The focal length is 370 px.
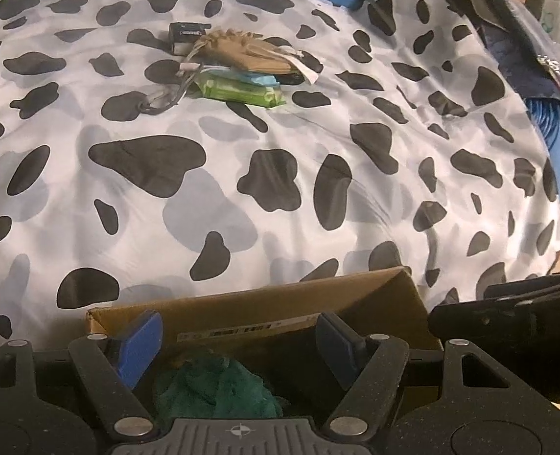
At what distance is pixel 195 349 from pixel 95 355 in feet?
0.755

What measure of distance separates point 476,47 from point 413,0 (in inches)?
6.64

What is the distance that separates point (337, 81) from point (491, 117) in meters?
0.289

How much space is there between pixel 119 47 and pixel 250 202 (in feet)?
0.990

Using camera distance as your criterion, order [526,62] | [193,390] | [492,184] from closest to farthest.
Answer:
[193,390]
[492,184]
[526,62]

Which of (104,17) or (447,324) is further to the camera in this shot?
(104,17)

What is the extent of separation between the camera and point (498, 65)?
55.0 cm

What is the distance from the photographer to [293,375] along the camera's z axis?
0.341m

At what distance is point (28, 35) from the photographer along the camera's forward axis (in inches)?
13.94

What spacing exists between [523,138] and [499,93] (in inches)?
3.58

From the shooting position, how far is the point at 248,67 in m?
0.365

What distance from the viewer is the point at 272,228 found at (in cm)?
32.7

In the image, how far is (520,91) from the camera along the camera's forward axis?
20.96 inches

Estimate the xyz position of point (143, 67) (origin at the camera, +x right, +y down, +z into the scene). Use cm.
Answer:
(-16.7, -20.3, 40.4)

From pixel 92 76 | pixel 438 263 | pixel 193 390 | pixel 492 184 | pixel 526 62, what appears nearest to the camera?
pixel 193 390

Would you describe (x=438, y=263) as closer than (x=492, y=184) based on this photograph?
Yes

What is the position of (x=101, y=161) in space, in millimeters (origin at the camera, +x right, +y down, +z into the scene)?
(-157, -60, 293)

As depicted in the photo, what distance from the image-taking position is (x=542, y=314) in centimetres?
12.6

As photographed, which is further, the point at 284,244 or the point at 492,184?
the point at 492,184

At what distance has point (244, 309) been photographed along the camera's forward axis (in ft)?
0.886

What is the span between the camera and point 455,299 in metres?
0.466

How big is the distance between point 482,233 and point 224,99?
0.377 meters

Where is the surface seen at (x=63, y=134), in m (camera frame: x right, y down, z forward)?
(-0.201, -0.089, 0.291)
